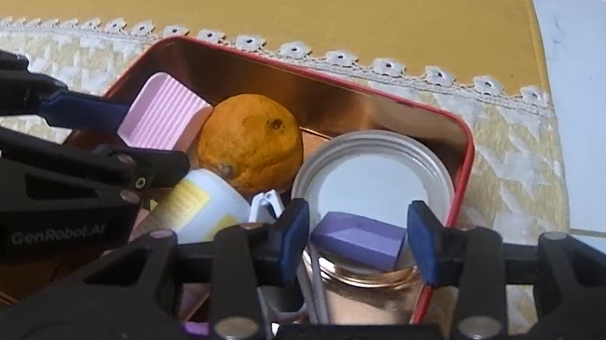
1. Considering the gripper fingers open to 3.4 cm, is the purple block @ column 370, row 242 too wide to fit between them?
No
2. In the image, to move the pink block @ column 167, row 114 to the purple block @ column 370, row 242, is the direction down or up?
Down
3. In the frame, is the purple block @ column 370, row 242 to the right or to the left of the pink block @ column 167, row 114?
Right
